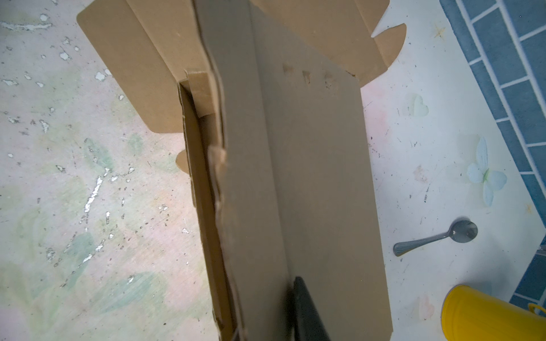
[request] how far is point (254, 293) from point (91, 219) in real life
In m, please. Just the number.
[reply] 0.200
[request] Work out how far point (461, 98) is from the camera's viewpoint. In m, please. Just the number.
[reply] 0.343
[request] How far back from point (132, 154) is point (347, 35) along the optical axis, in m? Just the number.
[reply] 0.079
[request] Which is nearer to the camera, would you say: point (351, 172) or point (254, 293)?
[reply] point (254, 293)
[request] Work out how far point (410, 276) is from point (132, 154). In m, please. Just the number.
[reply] 0.397
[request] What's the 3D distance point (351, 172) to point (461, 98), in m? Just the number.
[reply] 0.344
